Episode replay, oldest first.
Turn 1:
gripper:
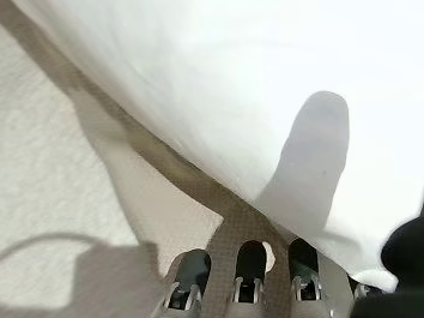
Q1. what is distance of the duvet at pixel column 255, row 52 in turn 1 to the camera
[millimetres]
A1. 178mm

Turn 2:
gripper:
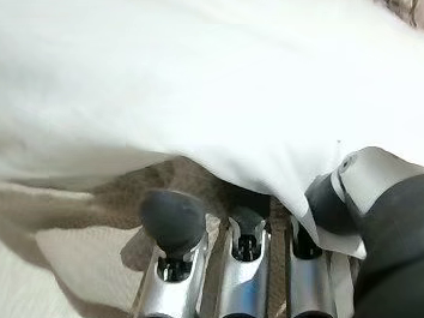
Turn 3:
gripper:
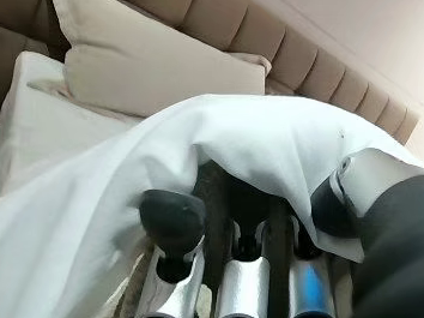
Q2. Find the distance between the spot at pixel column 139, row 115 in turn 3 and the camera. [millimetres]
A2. 1024mm

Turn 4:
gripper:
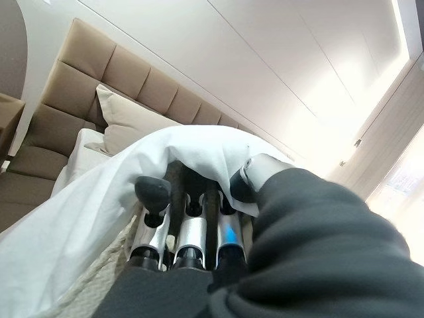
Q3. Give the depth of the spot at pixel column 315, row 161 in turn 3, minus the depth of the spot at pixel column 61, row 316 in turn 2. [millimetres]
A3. -117mm

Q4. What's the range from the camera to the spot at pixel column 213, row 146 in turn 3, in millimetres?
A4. 108mm

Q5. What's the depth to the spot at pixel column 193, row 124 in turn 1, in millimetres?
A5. 175mm

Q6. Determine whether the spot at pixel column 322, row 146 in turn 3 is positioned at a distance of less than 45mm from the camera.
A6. no

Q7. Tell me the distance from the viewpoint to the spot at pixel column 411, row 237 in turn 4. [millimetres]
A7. 2323mm

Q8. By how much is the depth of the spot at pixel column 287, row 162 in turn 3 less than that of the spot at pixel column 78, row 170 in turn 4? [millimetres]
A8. 590mm

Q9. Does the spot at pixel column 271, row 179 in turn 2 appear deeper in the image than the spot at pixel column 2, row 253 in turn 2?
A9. no

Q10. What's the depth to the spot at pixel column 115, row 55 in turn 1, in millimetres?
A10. 189mm

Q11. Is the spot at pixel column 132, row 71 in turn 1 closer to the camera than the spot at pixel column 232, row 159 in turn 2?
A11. no

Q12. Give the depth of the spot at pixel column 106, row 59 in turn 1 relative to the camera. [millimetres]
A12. 191mm

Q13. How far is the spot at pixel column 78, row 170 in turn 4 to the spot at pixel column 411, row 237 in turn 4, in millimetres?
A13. 3299mm

